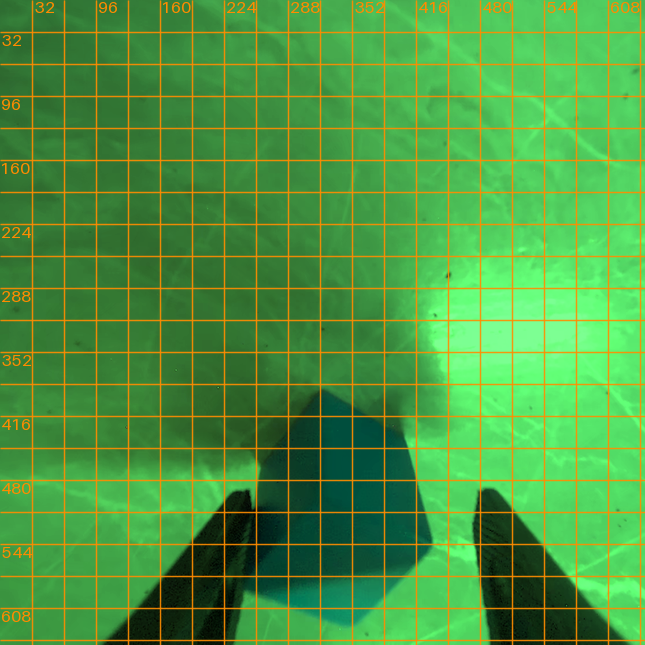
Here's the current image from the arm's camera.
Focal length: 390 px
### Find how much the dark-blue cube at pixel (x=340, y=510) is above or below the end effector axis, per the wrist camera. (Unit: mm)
up: 19

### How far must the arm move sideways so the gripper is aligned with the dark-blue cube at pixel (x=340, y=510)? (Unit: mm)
left: 4

